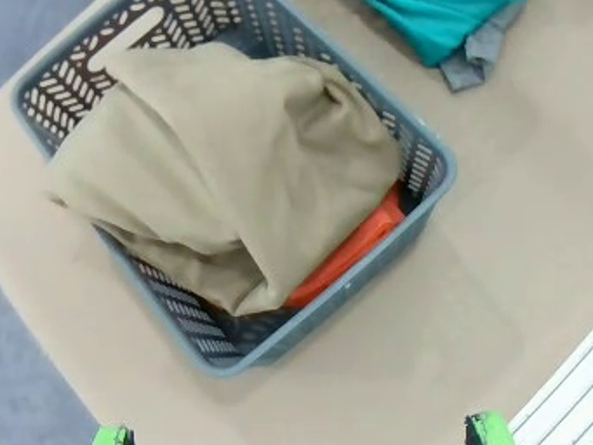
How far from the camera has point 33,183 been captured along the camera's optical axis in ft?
1.967

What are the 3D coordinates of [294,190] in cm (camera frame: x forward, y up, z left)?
(41.8, 2.2, 0.1)

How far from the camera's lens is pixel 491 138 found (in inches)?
21.57

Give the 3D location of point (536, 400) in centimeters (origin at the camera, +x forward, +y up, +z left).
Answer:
(60.9, -18.6, -25.2)

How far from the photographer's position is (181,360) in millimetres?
535

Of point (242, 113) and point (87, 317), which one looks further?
point (87, 317)

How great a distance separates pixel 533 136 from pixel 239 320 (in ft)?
1.023

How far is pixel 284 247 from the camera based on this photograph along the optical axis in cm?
41.4

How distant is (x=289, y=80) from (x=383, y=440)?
297 millimetres

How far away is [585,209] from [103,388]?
46.1cm

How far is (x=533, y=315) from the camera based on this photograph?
1.655 ft

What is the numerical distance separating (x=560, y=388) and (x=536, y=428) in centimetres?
5.0

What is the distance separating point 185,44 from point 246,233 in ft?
0.887

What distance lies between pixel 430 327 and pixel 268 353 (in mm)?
156

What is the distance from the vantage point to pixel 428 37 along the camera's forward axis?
54.0 centimetres

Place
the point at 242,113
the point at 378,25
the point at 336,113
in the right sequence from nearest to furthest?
1. the point at 242,113
2. the point at 336,113
3. the point at 378,25

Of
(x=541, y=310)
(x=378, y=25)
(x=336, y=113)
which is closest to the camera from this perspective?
(x=336, y=113)

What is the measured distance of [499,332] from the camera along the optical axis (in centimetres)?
50.5

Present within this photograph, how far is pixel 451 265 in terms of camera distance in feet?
1.722

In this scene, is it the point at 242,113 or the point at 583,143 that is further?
the point at 583,143

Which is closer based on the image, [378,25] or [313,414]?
[313,414]

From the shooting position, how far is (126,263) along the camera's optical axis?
42.7 centimetres

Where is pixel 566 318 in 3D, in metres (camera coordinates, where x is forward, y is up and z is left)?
(0.499, -0.082, -0.230)
